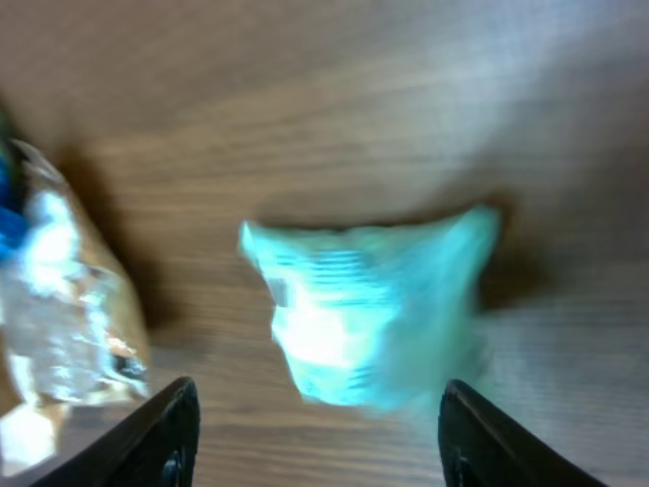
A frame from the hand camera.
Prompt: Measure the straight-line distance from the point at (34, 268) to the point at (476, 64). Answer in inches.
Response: 9.9

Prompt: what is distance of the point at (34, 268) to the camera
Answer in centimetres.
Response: 24.7

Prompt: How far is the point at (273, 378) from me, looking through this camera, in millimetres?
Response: 239

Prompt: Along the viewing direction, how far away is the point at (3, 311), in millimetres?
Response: 300

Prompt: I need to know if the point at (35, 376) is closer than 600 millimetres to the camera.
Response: Yes.

